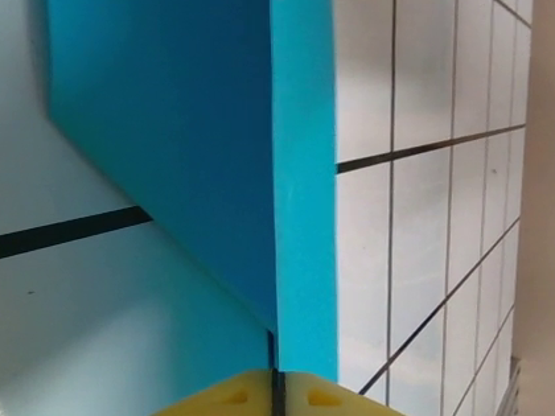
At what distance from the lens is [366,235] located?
0.717 ft

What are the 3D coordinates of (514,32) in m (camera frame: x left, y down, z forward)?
(-0.212, -0.157, 0.466)

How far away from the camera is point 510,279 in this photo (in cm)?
55.9

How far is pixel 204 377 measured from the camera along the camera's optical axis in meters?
0.134

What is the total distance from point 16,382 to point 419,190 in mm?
220

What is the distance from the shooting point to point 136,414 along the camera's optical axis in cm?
11.6

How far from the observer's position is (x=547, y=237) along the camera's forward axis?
0.643 meters

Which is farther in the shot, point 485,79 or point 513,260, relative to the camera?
point 513,260

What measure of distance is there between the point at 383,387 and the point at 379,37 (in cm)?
16.0

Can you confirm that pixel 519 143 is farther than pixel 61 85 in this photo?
Yes

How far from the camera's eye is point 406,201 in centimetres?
25.7

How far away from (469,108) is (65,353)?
31.6cm

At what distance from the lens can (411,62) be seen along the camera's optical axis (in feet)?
0.807

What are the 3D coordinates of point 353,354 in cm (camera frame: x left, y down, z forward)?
(-3.1, 6.1, 21.6)

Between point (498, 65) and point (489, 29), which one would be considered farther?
point (498, 65)

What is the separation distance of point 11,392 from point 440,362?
30.0 cm

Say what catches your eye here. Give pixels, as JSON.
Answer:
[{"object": "paper", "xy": [181, 86]}]

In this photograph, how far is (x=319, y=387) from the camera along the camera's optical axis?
3.24 inches
